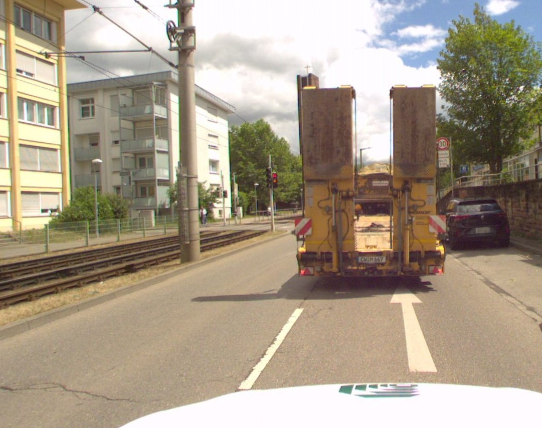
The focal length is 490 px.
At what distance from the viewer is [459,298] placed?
22.9 ft

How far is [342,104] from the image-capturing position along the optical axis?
8.04 m

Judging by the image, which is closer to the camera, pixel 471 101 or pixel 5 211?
pixel 471 101

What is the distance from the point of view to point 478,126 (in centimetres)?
2285

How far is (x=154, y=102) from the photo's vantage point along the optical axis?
48.9 meters

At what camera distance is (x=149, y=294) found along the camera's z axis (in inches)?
347

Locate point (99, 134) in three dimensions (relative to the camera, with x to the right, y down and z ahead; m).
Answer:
(-15.88, -7.74, 51.56)

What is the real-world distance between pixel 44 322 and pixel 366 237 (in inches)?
200

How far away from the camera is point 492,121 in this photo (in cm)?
2165

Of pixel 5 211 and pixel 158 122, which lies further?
pixel 158 122

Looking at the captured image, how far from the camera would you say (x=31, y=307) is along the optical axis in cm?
865

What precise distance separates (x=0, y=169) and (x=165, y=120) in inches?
814

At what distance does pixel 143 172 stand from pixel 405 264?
41.6 metres

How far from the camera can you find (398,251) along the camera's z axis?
314 inches

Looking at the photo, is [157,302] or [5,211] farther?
[5,211]

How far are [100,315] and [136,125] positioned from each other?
44.6m

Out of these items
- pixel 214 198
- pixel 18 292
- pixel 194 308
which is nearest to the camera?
pixel 194 308

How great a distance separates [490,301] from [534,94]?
19.0 m

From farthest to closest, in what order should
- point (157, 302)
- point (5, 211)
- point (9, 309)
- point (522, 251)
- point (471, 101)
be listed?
point (5, 211) > point (471, 101) > point (522, 251) > point (9, 309) > point (157, 302)

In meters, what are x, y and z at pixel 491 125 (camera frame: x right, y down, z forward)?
(10.80, -4.28, 21.96)

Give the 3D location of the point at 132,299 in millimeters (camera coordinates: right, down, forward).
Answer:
(-2105, 1348, 8531)

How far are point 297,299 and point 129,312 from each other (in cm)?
243

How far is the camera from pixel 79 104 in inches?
2093
